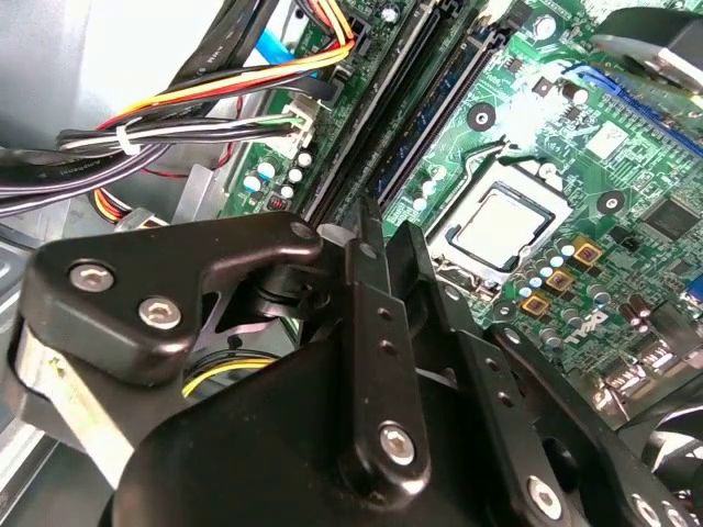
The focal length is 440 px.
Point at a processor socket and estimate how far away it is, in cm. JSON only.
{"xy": [503, 214], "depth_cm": 20.0}
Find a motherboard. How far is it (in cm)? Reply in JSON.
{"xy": [499, 125], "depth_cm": 18.4}
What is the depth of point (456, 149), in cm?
19.1
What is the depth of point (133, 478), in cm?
5.3
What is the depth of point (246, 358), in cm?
22.2
